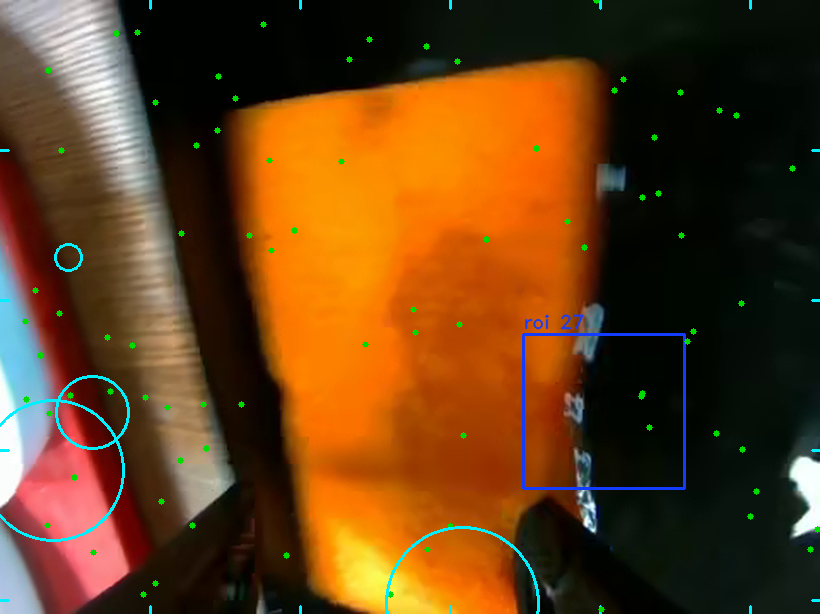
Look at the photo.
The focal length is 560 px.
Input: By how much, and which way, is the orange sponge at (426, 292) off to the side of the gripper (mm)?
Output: It's 6 mm to the right.
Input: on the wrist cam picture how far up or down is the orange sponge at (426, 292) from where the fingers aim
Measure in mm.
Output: 39 mm up relative to the gripper axis.
